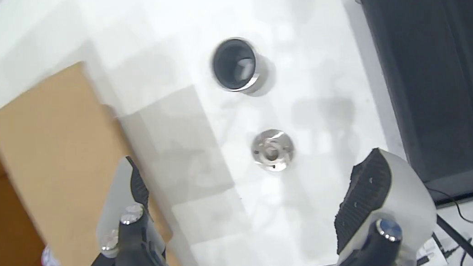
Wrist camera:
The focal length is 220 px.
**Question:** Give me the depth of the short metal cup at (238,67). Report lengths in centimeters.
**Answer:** 25.2 centimeters.

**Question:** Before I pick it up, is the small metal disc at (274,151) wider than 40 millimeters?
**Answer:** Yes.

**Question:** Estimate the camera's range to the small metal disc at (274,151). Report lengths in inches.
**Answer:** 11.5 inches.

